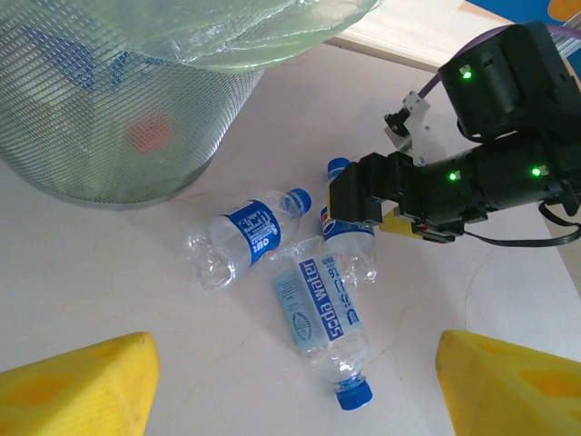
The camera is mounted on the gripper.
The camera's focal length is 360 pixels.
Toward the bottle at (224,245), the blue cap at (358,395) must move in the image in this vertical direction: up.
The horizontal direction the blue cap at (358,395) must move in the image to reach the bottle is left.
